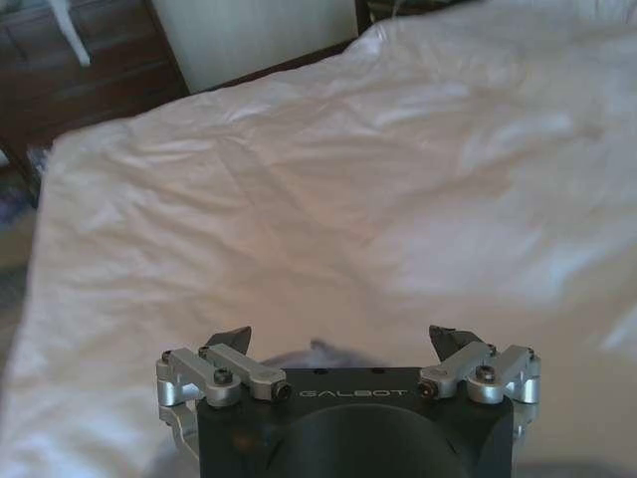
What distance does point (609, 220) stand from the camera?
1.806 ft

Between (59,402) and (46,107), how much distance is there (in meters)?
2.46

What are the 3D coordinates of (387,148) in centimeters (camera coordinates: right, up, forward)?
(14.2, 20.1, 82.6)

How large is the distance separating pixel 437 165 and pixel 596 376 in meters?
0.44

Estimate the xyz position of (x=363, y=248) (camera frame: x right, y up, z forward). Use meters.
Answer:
(0.067, -0.007, 0.602)

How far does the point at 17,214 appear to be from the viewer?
2254 mm

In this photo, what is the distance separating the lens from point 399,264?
22.28 inches

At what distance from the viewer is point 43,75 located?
2.22 metres

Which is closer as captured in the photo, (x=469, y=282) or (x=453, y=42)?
(x=469, y=282)

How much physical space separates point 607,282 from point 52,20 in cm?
274.3

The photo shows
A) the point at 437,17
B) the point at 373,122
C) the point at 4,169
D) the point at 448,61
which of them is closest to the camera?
the point at 373,122

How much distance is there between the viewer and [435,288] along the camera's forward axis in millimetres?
527

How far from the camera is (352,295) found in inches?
21.06

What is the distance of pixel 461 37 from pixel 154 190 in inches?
36.58

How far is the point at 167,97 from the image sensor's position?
255.8cm

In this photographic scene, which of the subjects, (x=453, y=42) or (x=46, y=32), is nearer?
(x=453, y=42)

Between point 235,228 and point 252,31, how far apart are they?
9.453 ft

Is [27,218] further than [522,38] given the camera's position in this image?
Yes

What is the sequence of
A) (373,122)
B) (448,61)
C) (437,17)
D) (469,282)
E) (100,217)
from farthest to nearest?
(437,17), (448,61), (373,122), (100,217), (469,282)

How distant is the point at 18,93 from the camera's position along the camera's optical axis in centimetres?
221.2

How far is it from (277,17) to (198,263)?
3.03 meters

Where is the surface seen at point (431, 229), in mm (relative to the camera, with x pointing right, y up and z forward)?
(171, 22, 602)

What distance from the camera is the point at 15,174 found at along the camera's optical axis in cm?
266.3
